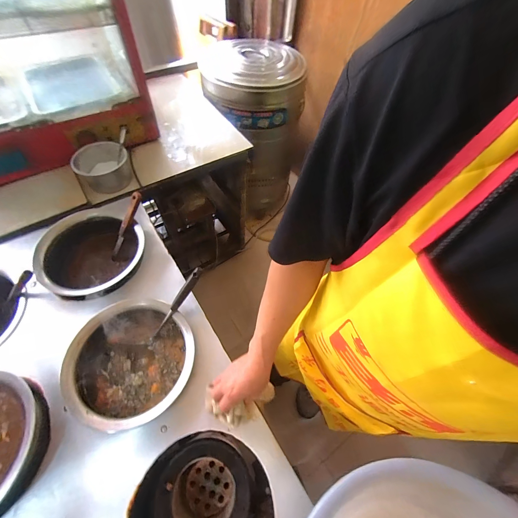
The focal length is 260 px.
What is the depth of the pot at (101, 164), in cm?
81.9
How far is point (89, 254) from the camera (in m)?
0.666
